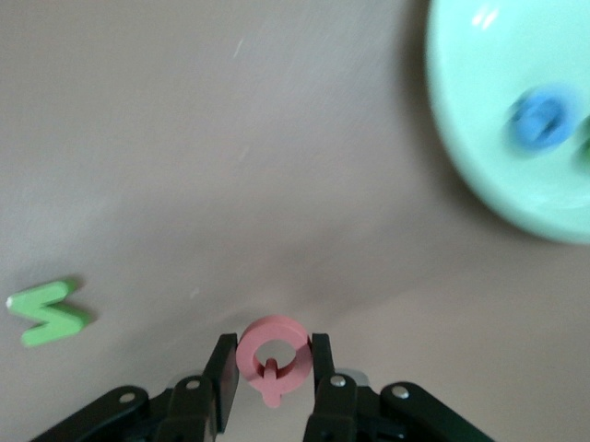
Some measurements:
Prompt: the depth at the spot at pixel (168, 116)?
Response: 18.3 centimetres

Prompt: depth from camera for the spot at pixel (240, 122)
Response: 18.6 centimetres

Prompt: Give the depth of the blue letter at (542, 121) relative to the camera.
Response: 18.9 centimetres

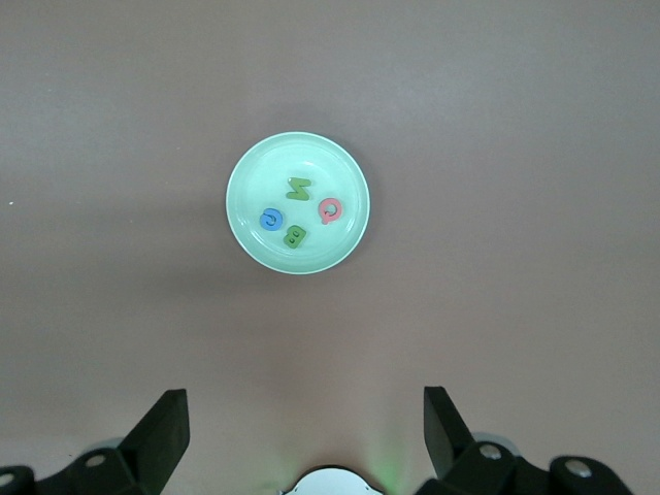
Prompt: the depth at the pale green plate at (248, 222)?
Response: 57.6 centimetres

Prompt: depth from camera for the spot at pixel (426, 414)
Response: 14.3 centimetres

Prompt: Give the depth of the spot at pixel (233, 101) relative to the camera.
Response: 54.2 centimetres

